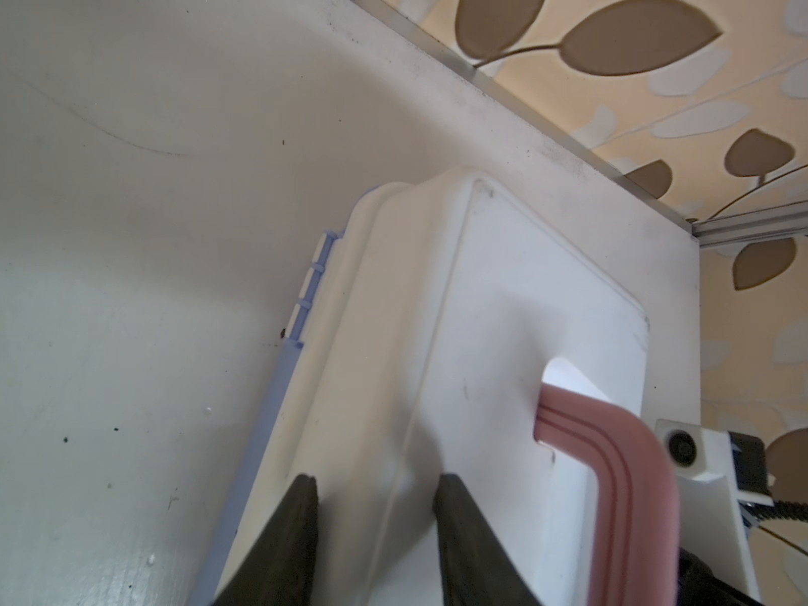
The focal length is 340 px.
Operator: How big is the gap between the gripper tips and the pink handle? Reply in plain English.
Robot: roughly 6.2 cm
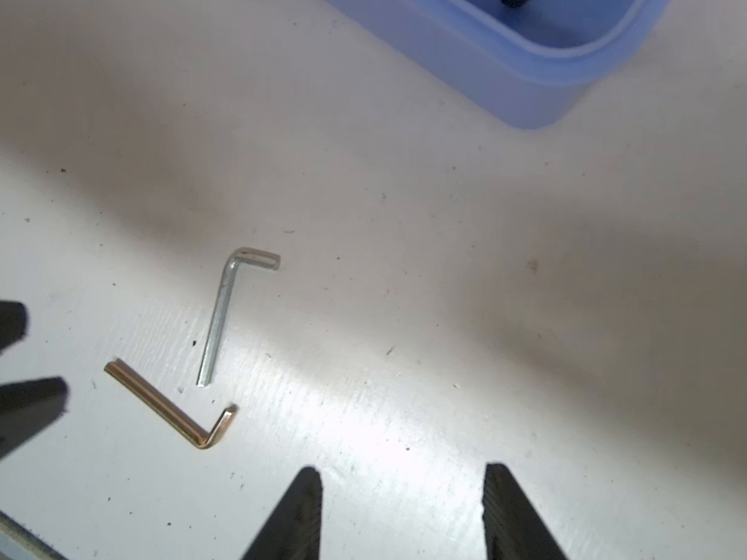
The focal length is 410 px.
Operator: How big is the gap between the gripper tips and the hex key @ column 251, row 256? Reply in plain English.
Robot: roughly 13.3 cm
